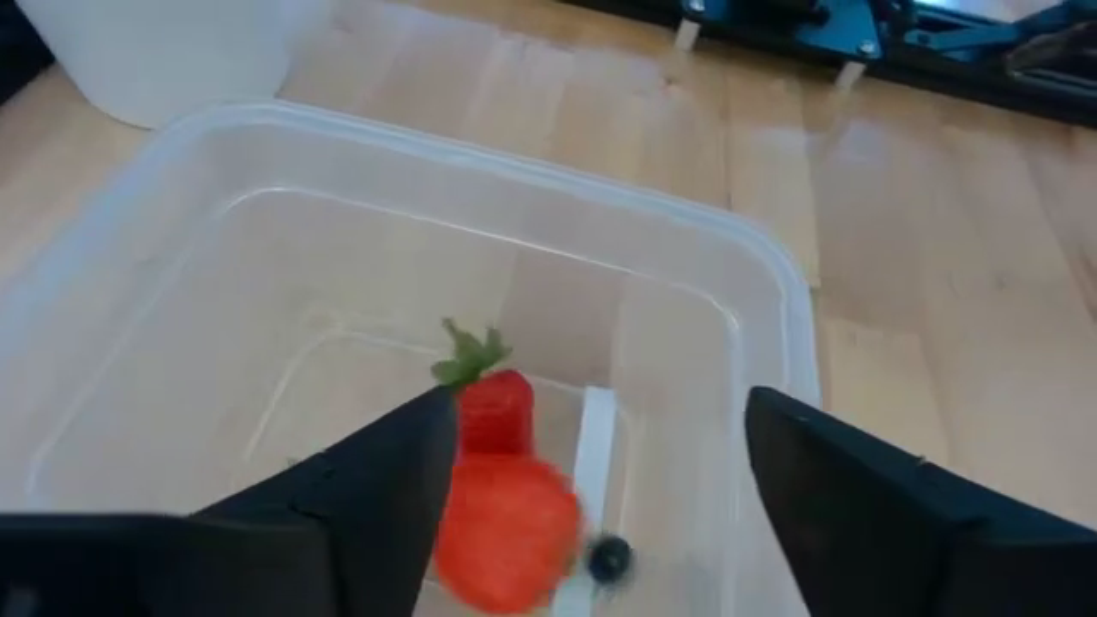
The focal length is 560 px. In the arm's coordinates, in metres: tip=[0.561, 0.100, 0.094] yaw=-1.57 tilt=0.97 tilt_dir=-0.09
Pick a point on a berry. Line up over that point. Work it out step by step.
Berry: pixel (501, 532)
Going straight down, the gripper lands at: (565, 493)
Offset right in the image ≈ -0.017 m
Offset up in the image ≈ -0.012 m
Image right, in the arm's axes = (cos(yaw), sin(yaw)) = (cos(-1.57), sin(-1.57)) = (0.001, -1.000)
Image up, in the arm's axes = (-sin(yaw), cos(yaw)) = (1.000, 0.001)
Move = offset right × image right + offset up × image up = -0.017 × (0.001, -1.000) + (-0.012) × (1.000, 0.001) = (-0.012, 0.017) m
New position = tip + move = (0.561, 0.100) + (-0.012, 0.017) = (0.549, 0.117) m
Length of the move = √((-0.012)² + 0.017²) = 0.021 m
Already lined up (within 0.02 m)? 0.021 ≥ 0.02, so no
